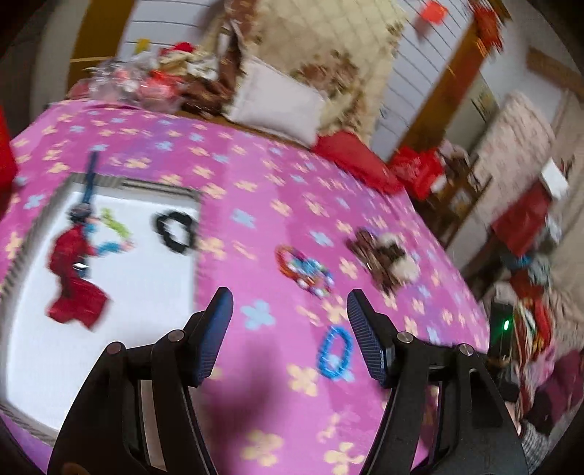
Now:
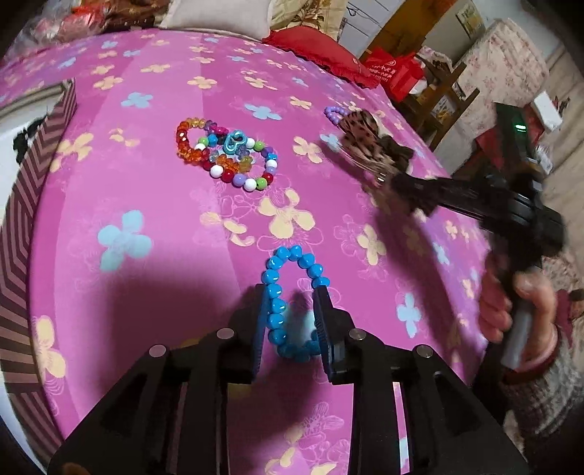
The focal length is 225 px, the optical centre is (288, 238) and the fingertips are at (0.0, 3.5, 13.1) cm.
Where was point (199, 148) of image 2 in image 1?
[292, 268]
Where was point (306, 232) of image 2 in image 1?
[346, 321]
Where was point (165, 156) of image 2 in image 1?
[273, 269]
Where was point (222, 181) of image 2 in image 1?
[305, 289]
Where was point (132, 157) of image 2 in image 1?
[254, 267]
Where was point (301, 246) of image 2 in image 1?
[344, 328]
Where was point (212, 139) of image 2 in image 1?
[298, 262]
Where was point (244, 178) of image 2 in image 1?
[316, 289]
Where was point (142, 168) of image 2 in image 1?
[261, 276]
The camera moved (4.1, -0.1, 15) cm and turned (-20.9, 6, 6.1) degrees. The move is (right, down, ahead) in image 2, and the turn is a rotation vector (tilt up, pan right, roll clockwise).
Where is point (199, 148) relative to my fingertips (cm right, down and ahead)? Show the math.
In image 1: (292, 268)
Lens distortion: too large to triangulate
Estimated depth ≈ 15.5 cm
Right of the camera ≈ -6.9 cm
Down from the camera ≈ -7.0 cm
From the fingertips = (right, down, depth) − fingertips = (-6.9, -7.0, 15.5) − (0.0, 3.5, 13.1) = (-6.9, -10.5, 2.4) cm
Is that point where the fingertips would close? no
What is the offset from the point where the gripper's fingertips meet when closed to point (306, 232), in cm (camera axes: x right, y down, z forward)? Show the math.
In image 1: (346, 321)
Lens distortion: too large to triangulate
Estimated depth ≈ 17.0 cm
Right of the camera = (x − centre x) × depth ÷ focal length = (306 − 288) × 17.0 ÷ 225 = 1.4 cm
Down from the camera = (y − centre y) × depth ÷ focal length = (232 − 238) × 17.0 ÷ 225 = -0.5 cm
From the fingertips = (right, down, depth) − fingertips = (1.4, -0.5, 17.0) − (0.0, 3.5, 13.1) = (1.4, -4.0, 3.9) cm
Is that point where the fingertips would close? no
